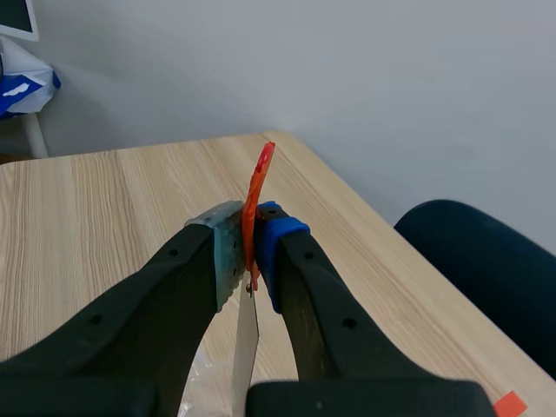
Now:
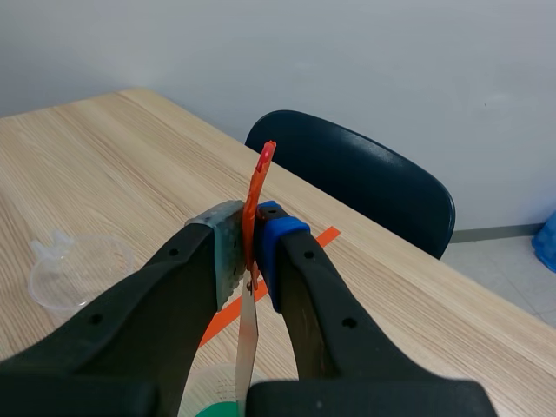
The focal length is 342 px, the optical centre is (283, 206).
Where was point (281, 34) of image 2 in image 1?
[456, 100]
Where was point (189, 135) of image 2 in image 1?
[333, 202]
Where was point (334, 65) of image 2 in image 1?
[510, 144]
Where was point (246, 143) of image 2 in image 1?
[396, 226]
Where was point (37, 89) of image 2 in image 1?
[190, 117]
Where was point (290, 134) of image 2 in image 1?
[459, 232]
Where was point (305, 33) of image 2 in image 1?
[486, 103]
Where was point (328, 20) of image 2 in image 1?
[521, 93]
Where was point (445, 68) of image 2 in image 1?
out of view
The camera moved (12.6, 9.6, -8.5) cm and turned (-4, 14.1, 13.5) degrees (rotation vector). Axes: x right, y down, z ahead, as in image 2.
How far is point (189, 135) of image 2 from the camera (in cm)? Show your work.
In image 1: (333, 202)
Lens distortion: small
With the camera's turn undone = (333, 202) rotated by (4, -14.1, -13.5) degrees = (244, 177)
Disparity in x = 244 − 189 = 55 px
Pixels from centre = 244 − 283 = -39 px
Depth = (focal length × move right − pixels from centre × move ahead) ÷ disparity = (342 × 12.6 − (-39) × (-8.5)) ÷ 55 = (4309.2 − 331.5) ÷ 55 = 3977.7 ÷ 55 = 72.3 cm
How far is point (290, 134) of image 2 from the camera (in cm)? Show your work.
In image 1: (459, 232)
Lens distortion: small
With the camera's turn undone = (459, 232) rotated by (4, -14.1, -13.5) degrees = (362, 178)
Disparity in x = 362 − 290 = 72 px
Pixels from centre = 362 − 283 = 79 px
Depth = (focal length × move right − pixels from centre × move ahead) ÷ disparity = (342 × 12.6 − 79 × (-8.5)) ÷ 72 = (4309.2 − (-671.5)) ÷ 72 = 4980.7 ÷ 72 = 69.2 cm
